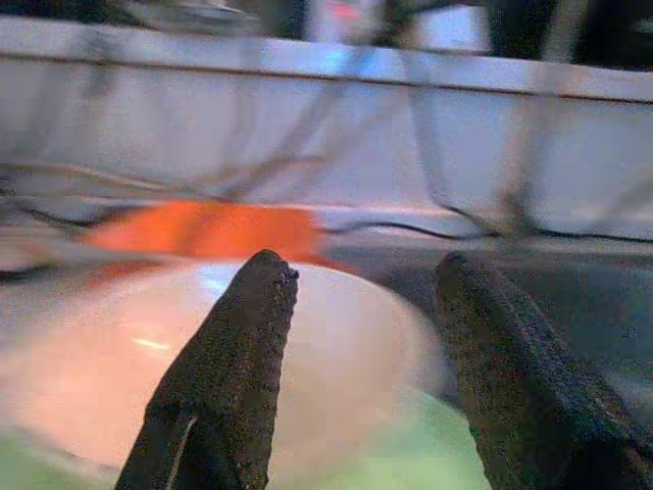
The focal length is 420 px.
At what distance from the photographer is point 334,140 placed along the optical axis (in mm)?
506

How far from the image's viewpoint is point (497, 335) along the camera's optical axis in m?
0.07

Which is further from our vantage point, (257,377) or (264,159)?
(264,159)

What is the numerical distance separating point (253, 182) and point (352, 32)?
0.21 meters

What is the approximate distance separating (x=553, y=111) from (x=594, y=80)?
5.4cm

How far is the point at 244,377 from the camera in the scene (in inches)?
2.48

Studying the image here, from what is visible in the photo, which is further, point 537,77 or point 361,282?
point 537,77

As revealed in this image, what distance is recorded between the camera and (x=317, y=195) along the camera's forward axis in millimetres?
540

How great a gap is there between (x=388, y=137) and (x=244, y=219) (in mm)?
214

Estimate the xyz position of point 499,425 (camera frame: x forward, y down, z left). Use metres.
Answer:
(0.070, 0.030, -0.029)

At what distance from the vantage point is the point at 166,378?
0.06 m

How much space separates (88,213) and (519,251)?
0.55m

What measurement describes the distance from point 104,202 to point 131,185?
4.0 centimetres

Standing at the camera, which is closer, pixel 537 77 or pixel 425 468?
pixel 425 468

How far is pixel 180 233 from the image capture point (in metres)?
0.41

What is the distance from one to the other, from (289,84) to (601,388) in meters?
0.48

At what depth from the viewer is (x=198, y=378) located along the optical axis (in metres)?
0.06

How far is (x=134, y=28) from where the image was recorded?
43.9 cm

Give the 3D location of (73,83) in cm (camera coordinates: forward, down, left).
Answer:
(46.5, -18.6, 29.2)

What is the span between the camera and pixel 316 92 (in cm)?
48.6

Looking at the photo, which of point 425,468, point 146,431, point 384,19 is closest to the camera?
point 146,431

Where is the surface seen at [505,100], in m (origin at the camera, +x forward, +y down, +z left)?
(0.520, -0.185, -0.222)

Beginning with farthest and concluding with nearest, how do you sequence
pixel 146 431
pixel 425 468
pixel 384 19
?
pixel 384 19 → pixel 425 468 → pixel 146 431
